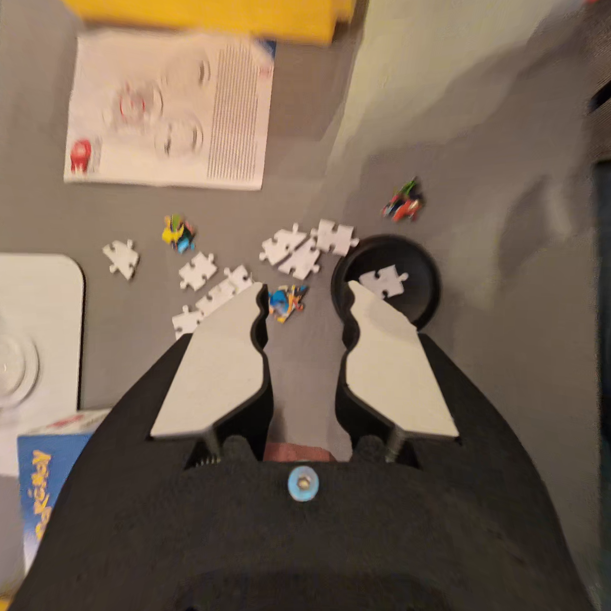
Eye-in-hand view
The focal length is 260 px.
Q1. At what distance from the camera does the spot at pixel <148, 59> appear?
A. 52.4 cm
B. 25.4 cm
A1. B

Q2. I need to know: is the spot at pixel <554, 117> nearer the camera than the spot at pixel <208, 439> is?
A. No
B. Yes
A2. A

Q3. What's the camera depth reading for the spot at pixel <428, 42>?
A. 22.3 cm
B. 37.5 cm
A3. A

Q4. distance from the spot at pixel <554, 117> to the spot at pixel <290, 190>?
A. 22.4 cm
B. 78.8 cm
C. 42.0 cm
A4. A

